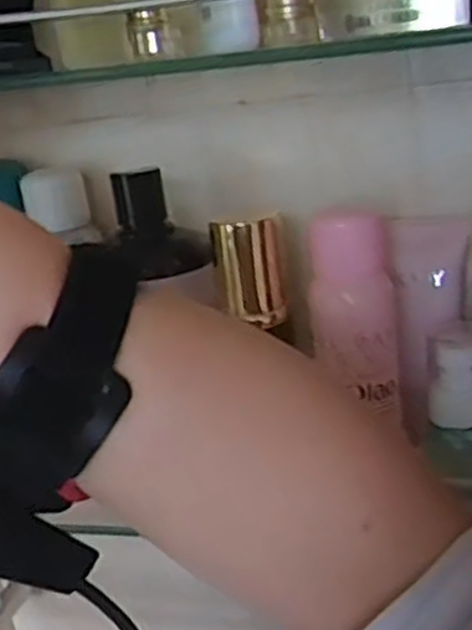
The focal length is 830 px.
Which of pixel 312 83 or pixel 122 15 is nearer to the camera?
pixel 122 15

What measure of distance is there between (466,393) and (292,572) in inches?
8.07

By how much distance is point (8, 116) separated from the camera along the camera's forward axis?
51.4cm

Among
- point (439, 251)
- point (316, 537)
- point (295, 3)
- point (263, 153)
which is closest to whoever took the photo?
point (316, 537)

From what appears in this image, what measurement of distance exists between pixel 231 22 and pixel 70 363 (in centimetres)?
24.1

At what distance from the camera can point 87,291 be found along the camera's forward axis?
0.25 metres

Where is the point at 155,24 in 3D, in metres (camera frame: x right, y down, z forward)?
(-0.038, -0.140, 0.414)

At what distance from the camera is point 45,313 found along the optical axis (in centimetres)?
23.5

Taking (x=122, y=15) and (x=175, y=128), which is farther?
(x=175, y=128)

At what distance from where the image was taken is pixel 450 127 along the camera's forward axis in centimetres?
46.2

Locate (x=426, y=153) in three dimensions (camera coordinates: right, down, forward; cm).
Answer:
(10.9, -9.2, 47.2)

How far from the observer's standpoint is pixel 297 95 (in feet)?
1.57

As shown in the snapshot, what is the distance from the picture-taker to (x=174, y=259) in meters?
0.45

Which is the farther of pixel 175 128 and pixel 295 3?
pixel 175 128

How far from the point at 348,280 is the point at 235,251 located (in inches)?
2.27

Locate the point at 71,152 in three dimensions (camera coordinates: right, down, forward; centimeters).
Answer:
(-9.7, -9.7, 51.2)

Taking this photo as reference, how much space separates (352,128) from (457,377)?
153 millimetres

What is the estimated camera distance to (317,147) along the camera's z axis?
1.587 feet

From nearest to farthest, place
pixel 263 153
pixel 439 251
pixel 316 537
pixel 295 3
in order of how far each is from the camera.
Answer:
1. pixel 316 537
2. pixel 295 3
3. pixel 439 251
4. pixel 263 153

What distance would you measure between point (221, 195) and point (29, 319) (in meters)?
0.29

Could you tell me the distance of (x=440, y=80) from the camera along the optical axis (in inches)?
17.49

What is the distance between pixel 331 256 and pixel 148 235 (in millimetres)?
108

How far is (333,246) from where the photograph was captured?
40.3cm
